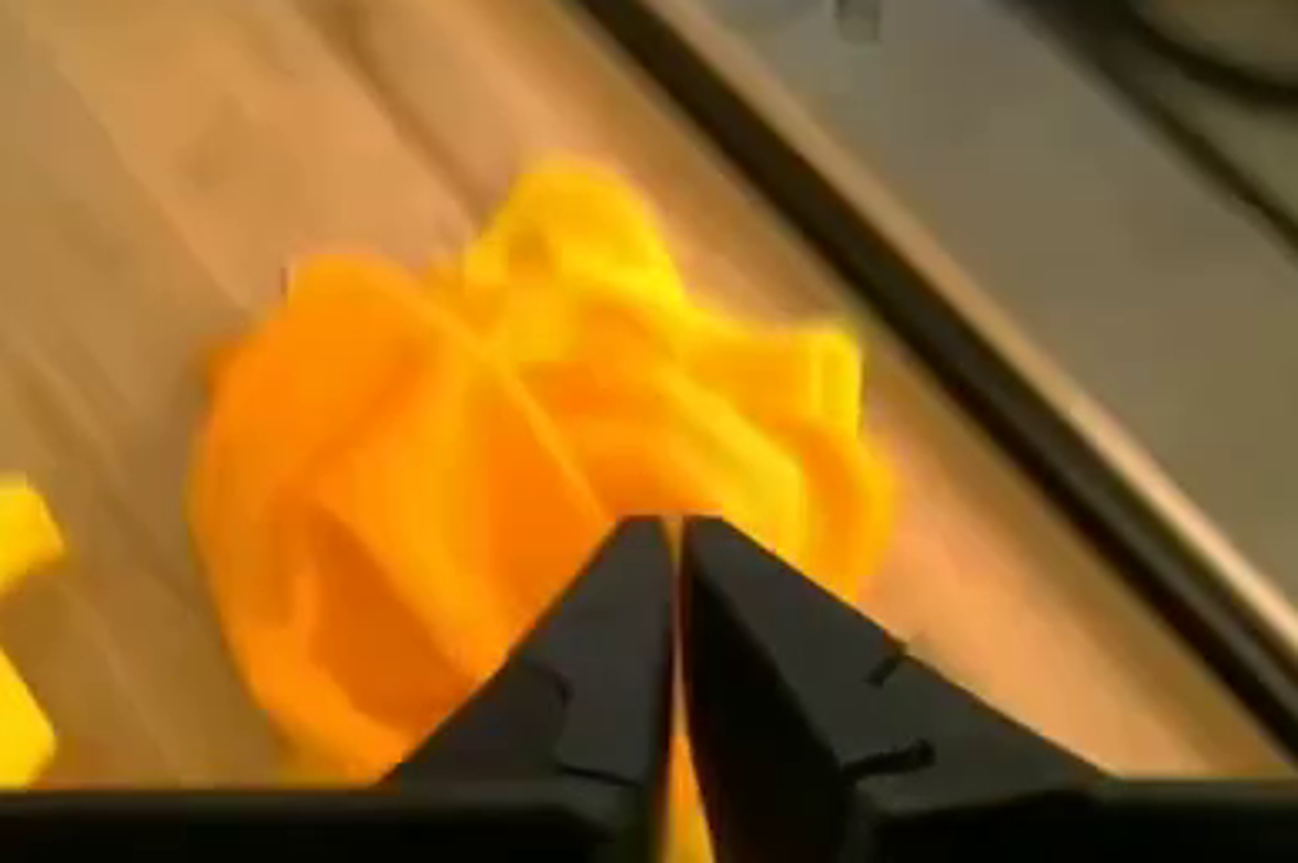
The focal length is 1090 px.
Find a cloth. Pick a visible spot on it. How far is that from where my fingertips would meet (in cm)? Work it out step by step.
Where the fingertips would meet: at (687, 562), depth ≈ 10.9 cm
Cloth: at (500, 403), depth ≈ 29.9 cm
Forward = object depth - fingertip depth = 29.9 - 10.9 = 19.0 cm
Right of the fingertips ≈ -3.3 cm
Down from the fingertips ≈ -1.2 cm
Straight-line distance = sqrt(forward^2 + right^2 + down^2) = sqrt(19.0^2 + (-3.3)^2 + (-1.2)^2) = 19.3 cm
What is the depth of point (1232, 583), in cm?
36.1
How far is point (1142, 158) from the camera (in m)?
1.707
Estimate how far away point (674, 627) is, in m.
0.081
